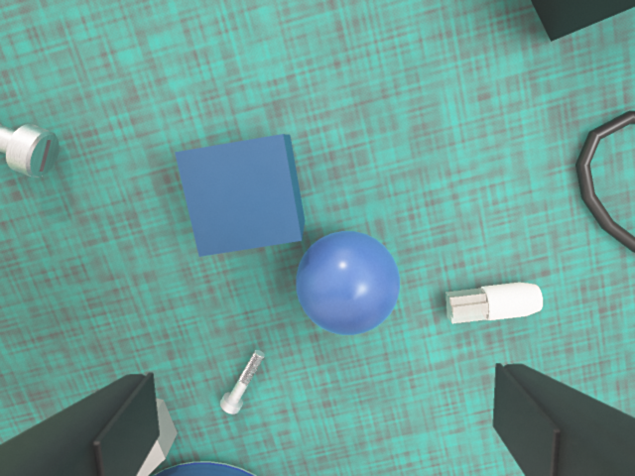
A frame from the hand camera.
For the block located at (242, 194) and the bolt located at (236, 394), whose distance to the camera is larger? The bolt lies farther out.
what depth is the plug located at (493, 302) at Around 18cm.
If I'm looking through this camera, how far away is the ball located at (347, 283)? Somewhere near 15cm.
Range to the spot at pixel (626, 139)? 17cm from the camera.
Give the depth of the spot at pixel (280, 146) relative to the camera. It's 14cm away.
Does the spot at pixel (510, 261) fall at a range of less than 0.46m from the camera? Yes
